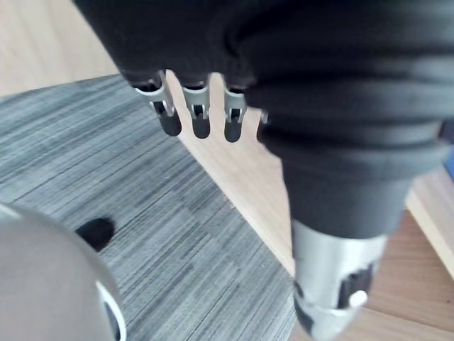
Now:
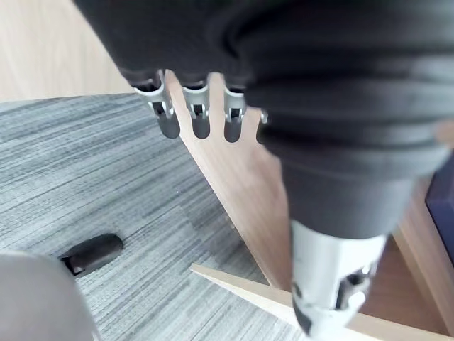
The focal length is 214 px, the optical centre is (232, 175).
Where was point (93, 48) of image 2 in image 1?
[36, 27]
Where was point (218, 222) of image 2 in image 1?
[215, 203]
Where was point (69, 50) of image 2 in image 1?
[10, 34]
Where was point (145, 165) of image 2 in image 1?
[130, 152]
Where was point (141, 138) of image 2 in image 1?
[121, 125]
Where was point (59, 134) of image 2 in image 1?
[34, 131]
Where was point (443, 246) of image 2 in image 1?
out of view
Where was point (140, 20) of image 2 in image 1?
on the gripper
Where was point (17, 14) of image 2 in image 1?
out of view
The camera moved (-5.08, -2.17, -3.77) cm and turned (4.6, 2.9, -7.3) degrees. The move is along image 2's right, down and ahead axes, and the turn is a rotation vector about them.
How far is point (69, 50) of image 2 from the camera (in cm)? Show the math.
In image 1: (10, 34)
Lens distortion: too large to triangulate
Depth by eye ≈ 34.2 cm
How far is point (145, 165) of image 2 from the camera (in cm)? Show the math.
In image 1: (130, 152)
Lens distortion: small
With the camera's turn undone = (130, 152) rotated by (-4.6, -2.9, 7.3) degrees = (120, 155)
Parallax in x = 120 - 145 = -25 px
Pixels from centre = 120 - 232 = -112 px
Depth = (focal length × move right - pixels from centre × move ahead) / parallax = (214 × (-5.08) - (-112) × (-3.77)) / (-25) = (-1087.12 - 422.24) / (-25) = -1509.36 / (-25) = 60.4 cm
